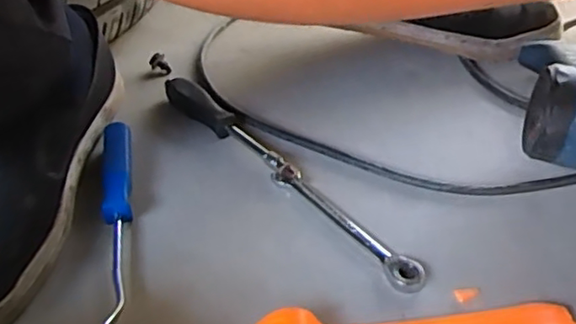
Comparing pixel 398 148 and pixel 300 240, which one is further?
pixel 398 148

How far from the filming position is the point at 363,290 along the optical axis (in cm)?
38.9

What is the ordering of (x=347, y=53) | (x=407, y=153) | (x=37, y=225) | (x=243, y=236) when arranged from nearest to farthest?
(x=37, y=225) → (x=243, y=236) → (x=407, y=153) → (x=347, y=53)

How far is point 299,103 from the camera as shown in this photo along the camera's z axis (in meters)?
0.56

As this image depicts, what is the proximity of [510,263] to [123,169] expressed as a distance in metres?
0.28

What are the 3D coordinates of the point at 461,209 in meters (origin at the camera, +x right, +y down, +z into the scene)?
(0.125, 0.034, 0.447)

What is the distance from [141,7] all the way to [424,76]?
11.59 inches

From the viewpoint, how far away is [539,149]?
17.45 inches

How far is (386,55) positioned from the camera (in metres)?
0.62

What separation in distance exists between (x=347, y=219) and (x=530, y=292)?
0.12 meters

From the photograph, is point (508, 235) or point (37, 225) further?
point (508, 235)

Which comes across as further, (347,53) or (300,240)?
(347,53)

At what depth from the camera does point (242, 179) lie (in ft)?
1.53

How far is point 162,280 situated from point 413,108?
0.943 feet

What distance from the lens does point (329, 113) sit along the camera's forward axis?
1.803 feet

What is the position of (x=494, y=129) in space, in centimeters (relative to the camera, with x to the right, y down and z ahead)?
(17.5, -2.8, 52.5)

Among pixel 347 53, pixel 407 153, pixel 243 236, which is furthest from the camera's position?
pixel 347 53

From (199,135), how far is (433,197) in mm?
199

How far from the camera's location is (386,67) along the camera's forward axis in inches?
23.70

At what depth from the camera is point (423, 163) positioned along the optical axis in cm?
48.8

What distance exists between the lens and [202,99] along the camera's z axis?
0.52m

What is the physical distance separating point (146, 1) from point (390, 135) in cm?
29.1

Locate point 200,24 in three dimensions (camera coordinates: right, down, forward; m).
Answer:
(-0.098, -0.153, 0.665)
